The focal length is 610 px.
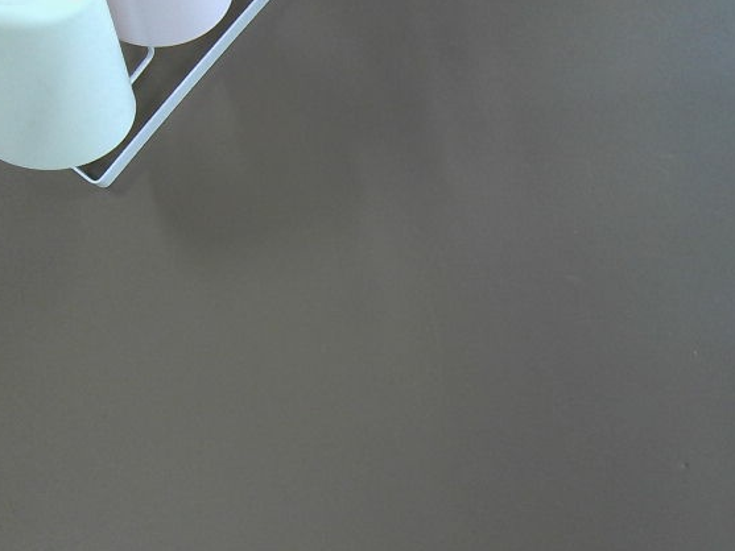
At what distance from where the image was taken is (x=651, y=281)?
0.393 meters

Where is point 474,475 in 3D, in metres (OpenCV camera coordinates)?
(0.066, 0.124, 0.381)

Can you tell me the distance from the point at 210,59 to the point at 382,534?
312 millimetres

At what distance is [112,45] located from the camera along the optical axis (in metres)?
0.270

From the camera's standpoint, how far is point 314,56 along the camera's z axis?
38.6 centimetres

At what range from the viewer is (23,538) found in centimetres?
36.2

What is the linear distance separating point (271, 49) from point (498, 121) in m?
0.151

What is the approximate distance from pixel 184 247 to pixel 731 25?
384mm

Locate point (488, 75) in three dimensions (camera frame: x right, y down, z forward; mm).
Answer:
(78, -128, 392)

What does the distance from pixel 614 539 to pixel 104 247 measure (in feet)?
1.192

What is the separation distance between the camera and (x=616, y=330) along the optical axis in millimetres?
390

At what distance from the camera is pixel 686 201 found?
1.302 feet

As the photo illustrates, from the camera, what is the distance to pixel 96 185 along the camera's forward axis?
37.4 centimetres

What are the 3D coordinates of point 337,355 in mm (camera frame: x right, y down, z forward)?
(-19, 49, 379)

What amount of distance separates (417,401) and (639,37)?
276 mm

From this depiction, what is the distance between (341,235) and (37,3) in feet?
0.664

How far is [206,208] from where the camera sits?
1.239 ft

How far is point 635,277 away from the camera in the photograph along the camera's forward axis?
0.392 m
